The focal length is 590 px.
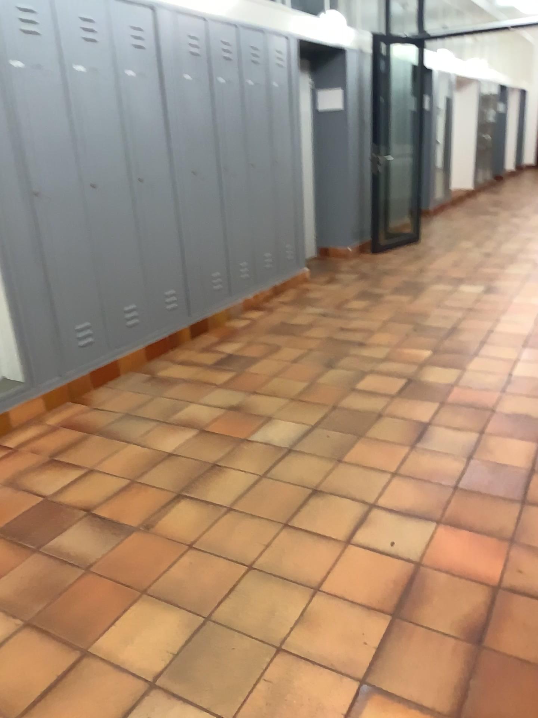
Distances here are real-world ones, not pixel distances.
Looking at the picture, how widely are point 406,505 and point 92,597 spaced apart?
1.18 meters

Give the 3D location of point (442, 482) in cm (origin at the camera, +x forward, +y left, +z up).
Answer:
(243, -72, -54)

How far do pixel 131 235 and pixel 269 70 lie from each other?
208 centimetres

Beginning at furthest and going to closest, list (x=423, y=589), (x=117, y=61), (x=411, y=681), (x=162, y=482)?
(x=117, y=61), (x=162, y=482), (x=423, y=589), (x=411, y=681)

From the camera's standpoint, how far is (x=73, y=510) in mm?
2369

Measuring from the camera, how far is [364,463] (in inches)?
103

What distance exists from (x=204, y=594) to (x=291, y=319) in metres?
3.07

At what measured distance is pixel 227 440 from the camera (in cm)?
288

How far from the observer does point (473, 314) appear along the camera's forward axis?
15.1 ft

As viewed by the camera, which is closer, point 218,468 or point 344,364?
point 218,468

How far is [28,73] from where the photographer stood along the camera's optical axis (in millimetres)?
2990

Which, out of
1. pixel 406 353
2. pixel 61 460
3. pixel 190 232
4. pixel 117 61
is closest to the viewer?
pixel 61 460

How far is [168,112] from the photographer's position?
396cm

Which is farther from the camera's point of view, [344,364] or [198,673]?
[344,364]

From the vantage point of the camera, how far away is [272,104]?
16.2 ft

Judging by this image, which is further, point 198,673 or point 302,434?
point 302,434

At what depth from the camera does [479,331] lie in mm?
4238

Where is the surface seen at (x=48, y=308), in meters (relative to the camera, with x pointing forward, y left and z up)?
(3.32, 1.23, 0.24)

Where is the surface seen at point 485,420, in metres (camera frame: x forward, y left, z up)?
(2.94, -1.07, -0.34)

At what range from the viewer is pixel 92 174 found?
3.45 m

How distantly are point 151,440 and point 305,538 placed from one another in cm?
108

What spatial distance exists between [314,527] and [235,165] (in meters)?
3.27

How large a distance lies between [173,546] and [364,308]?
3.21 metres
